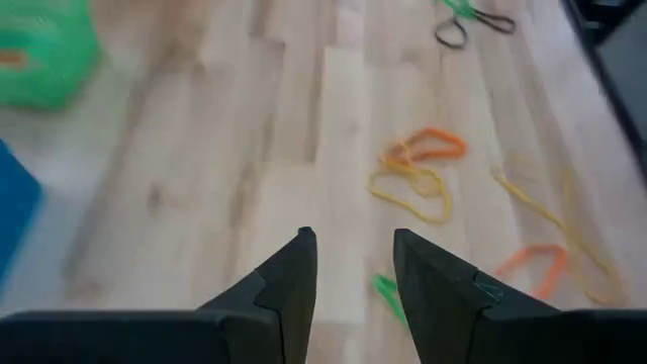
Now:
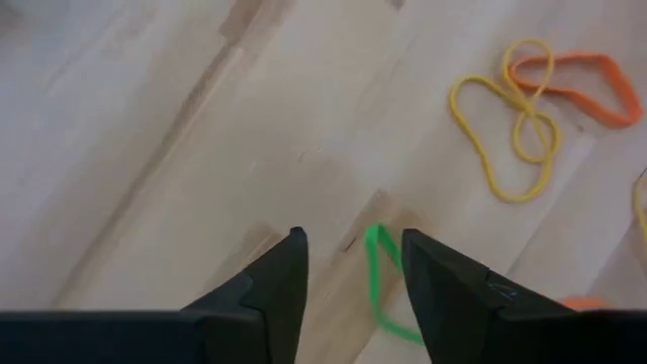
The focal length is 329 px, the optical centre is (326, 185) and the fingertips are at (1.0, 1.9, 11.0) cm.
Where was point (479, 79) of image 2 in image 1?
[377, 172]
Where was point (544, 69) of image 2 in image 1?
[404, 149]
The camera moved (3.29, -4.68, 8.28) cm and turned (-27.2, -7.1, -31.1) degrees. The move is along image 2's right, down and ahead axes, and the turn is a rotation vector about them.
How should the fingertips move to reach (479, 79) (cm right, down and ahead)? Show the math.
Same point in image 1: (377, 172)
Lens distortion: small, but the shift is too small to rely on once the turn is undone
Depth ≈ 17.1 cm
Right of the camera ≈ 8.1 cm
Down from the camera ≈ -5.6 cm
From the fingertips = (right, down, depth) - fingertips = (8.1, -5.6, 17.1) - (1.0, 1.9, 11.0) = (7.1, -7.5, 6.1) cm
Between the fingers? no
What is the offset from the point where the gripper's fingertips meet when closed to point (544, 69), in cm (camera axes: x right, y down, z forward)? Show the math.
Same point in image 1: (404, 149)
Lens distortion: small, but the shift is too small to rely on once the turn is undone
Depth ≈ 17.6 cm
Right of the camera ≈ 11.8 cm
Down from the camera ≈ -6.3 cm
From the fingertips = (right, down, depth) - fingertips = (11.8, -6.3, 17.6) - (1.0, 1.9, 11.0) = (10.8, -8.2, 6.6) cm
Between the fingers? no
